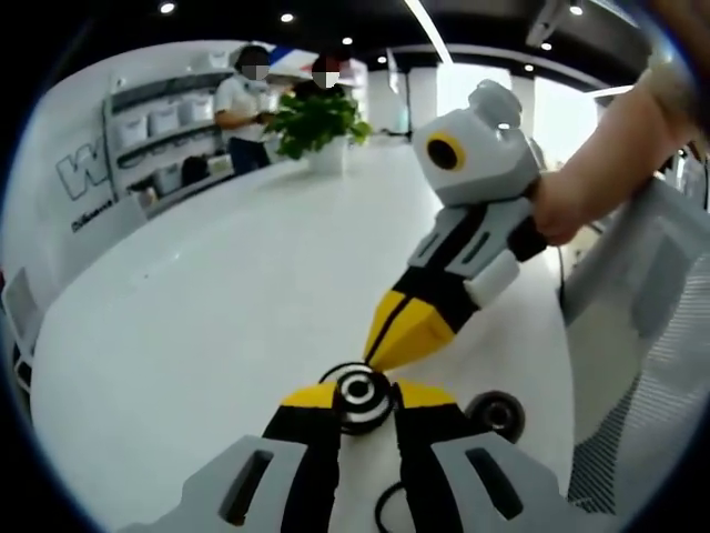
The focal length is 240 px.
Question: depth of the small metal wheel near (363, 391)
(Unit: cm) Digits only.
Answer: 12.2

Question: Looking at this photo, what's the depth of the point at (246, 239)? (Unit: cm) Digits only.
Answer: 36.3

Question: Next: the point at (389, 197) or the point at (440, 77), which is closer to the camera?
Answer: point at (389, 197)

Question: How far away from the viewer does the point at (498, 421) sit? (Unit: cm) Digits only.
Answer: 9.9

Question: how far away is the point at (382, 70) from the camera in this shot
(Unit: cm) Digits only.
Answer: 358.5

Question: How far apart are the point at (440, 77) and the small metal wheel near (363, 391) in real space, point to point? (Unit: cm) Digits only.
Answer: 558.2

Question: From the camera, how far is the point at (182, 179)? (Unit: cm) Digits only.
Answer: 151.6

